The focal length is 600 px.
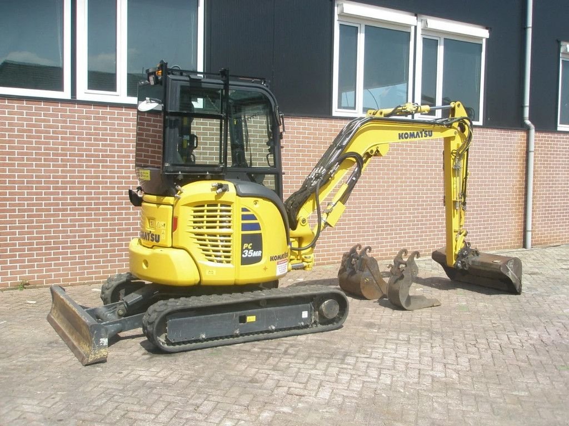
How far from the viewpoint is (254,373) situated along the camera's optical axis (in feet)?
17.2

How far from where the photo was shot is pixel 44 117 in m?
8.09

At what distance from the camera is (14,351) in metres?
5.77

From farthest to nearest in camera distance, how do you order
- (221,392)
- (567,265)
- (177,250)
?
(567,265) → (177,250) → (221,392)

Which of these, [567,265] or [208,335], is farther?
[567,265]

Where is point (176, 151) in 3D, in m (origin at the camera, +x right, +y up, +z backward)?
(-1.05, 0.61, -5.87)

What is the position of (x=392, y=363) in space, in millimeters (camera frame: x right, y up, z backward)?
(1001, -1404, -5590)

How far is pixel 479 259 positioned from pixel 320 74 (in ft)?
13.1

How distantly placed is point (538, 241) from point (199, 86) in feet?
32.1

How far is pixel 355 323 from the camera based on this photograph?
22.7 ft

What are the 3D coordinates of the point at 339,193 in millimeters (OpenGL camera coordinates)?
(677, 244, -7430)

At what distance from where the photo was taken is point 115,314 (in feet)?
20.2

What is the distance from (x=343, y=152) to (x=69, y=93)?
393 cm

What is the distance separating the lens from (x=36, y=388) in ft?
15.9

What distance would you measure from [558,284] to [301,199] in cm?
477

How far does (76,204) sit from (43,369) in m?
3.51

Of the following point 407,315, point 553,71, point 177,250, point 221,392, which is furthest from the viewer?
point 553,71

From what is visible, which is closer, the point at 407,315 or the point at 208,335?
the point at 208,335

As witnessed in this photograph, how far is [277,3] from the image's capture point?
9648 millimetres

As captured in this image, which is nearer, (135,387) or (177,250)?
(135,387)

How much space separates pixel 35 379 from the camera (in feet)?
16.6

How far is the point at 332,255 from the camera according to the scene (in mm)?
10391

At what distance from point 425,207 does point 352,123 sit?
14.7 ft
